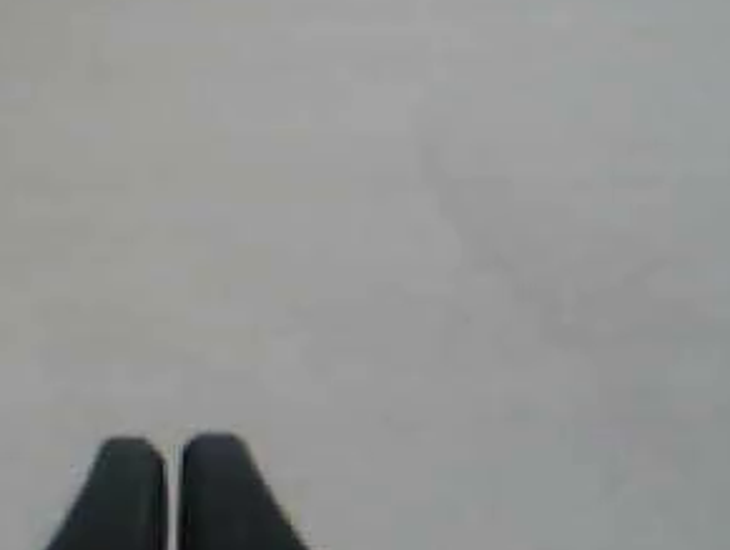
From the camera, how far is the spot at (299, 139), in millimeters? 486 millimeters
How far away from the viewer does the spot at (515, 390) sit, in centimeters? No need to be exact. 38 centimeters
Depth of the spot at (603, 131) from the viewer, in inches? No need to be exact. 20 inches
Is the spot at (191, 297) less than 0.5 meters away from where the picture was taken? yes
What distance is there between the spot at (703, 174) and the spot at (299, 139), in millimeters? 149 millimeters
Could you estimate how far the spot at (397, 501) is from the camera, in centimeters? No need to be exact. 35 centimeters
